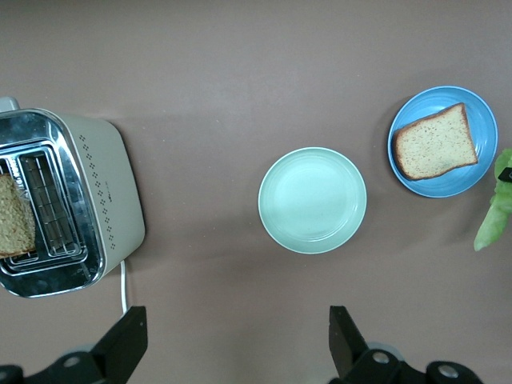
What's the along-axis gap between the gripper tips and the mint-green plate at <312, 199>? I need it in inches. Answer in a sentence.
Measured along the approach axis, the fingertips are short of the mint-green plate at <312, 199> by 16.8 in.

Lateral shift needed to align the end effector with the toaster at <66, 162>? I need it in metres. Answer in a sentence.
The lateral move that lines the hand up with the toaster at <66, 162> is 0.236 m left.

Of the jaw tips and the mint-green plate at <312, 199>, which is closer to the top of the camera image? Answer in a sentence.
The mint-green plate at <312, 199> is closer to the top edge than the jaw tips.

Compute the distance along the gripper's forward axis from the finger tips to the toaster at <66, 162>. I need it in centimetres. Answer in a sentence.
The along-axis distance from the fingertips to the toaster at <66, 162> works out to 23.8 cm.

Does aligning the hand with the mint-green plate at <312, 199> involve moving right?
yes

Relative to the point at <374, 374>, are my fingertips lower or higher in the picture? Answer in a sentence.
The fingertips are higher in the picture.

